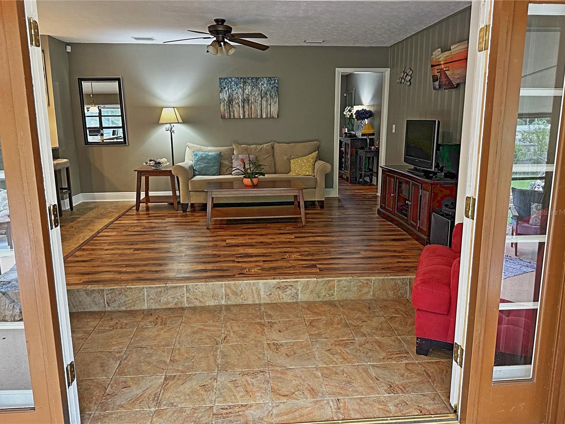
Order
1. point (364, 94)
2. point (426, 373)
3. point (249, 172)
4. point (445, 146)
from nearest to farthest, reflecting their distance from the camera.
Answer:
point (426, 373) → point (445, 146) → point (249, 172) → point (364, 94)

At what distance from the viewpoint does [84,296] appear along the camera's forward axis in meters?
3.26

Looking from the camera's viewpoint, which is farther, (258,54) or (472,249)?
(258,54)

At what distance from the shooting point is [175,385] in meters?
2.31

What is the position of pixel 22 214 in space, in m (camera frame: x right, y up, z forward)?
(-1.06, -0.01, 1.69)

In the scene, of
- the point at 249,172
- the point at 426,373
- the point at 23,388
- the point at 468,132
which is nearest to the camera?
the point at 23,388

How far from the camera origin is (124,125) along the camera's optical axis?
6.71m

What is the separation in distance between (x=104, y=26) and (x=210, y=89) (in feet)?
6.08

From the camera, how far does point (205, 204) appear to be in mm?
6195

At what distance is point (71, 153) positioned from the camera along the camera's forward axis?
6.54 meters

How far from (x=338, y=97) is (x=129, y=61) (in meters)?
3.39

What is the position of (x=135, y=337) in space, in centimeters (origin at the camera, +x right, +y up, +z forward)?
(-101, -86, 286)

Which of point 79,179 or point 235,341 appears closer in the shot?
point 235,341

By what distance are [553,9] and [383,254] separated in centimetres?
266

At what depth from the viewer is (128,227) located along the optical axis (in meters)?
5.20

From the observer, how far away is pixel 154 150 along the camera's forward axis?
22.4 feet

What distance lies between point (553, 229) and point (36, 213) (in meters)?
2.23

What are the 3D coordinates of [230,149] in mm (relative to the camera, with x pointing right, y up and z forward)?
(-847, 1011, 6710)

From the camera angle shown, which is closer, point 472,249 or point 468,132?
point 472,249

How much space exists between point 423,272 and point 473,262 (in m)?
0.78

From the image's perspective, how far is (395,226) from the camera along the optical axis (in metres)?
5.15

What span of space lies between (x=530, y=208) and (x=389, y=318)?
1.50 m

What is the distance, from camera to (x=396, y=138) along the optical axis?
660cm
